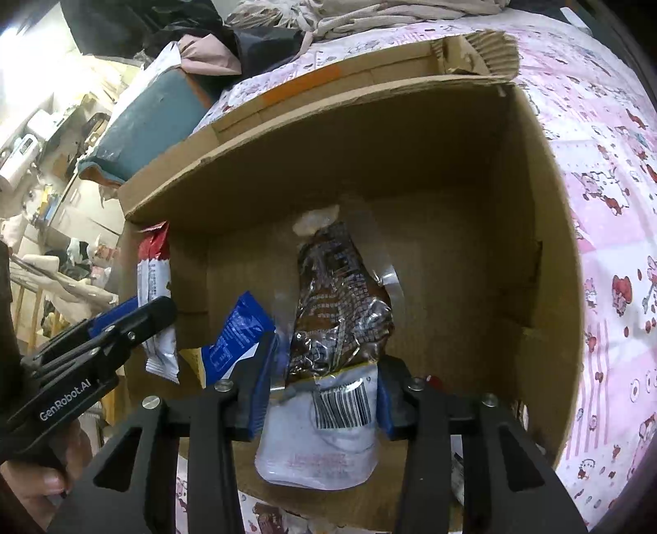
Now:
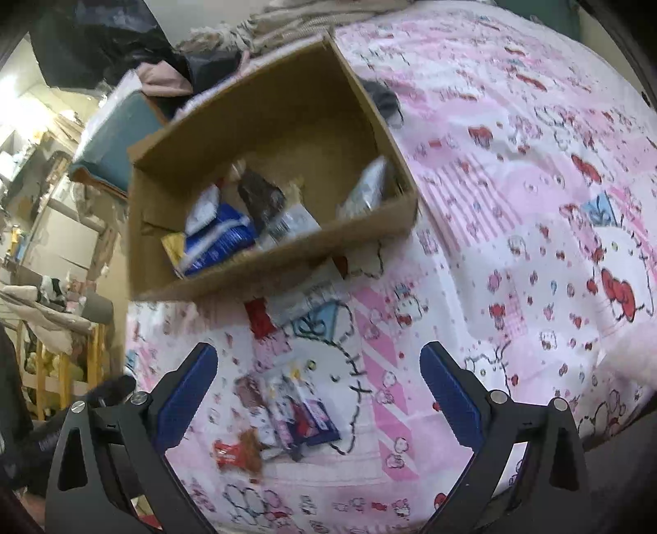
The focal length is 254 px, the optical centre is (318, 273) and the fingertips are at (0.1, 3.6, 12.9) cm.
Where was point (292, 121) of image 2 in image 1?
[397, 176]
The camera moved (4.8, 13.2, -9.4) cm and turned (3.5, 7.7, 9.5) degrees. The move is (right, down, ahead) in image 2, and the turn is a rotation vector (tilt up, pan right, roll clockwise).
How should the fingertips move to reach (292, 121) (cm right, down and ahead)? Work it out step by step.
Match in image 1: (397, 176)
Lens distortion: too large to triangulate
Depth by eye: about 26.9 cm
Right of the camera: about -3.1 cm
Down from the camera: about -18.5 cm
From the fingertips = (right, down, depth) - fingertips = (-3.1, -18.5, 26.9) - (0.1, 3.6, 12.9) = (-3.2, -22.1, 14.0) cm
Between the fingers? no
